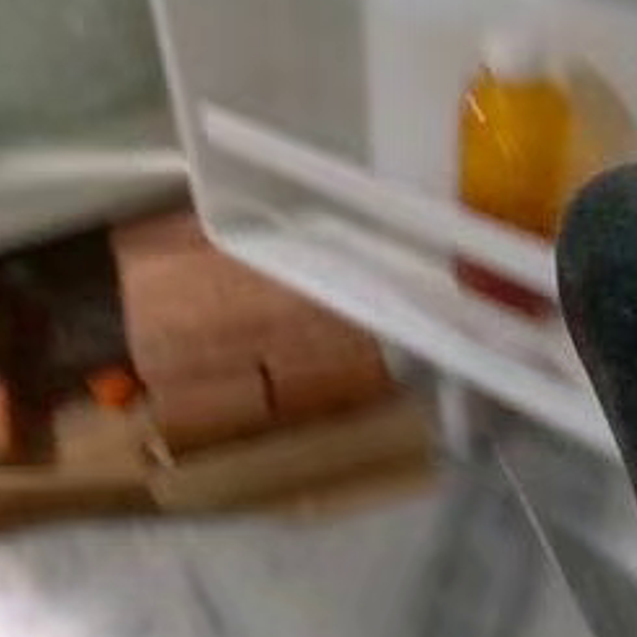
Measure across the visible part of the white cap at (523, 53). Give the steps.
Physical size: about 3.6 cm
Endpoints: (482, 53), (547, 53)
Size in pixels = 547 - 482 = 65 px
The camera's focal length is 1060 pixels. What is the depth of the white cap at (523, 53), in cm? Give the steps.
Depth = focal length * physical size / size in pixels = 1060 * 3.6 / 65 = 58.7 cm
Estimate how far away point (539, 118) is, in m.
0.541
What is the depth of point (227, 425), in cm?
89.1
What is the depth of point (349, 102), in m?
0.692
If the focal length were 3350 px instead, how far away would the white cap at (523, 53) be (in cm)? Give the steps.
Depth = focal length * physical size / size in pixels = 3350 * 3.6 / 65 = 185.5 cm
